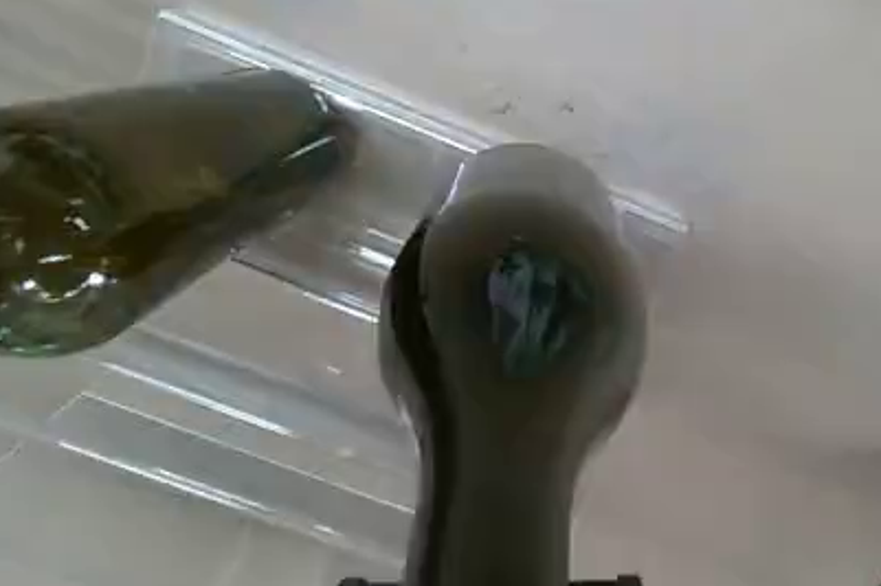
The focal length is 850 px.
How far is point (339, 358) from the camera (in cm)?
50.2
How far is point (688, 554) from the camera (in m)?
0.543
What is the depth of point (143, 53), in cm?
44.6
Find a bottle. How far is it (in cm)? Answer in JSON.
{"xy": [47, 220], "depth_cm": 22.1}
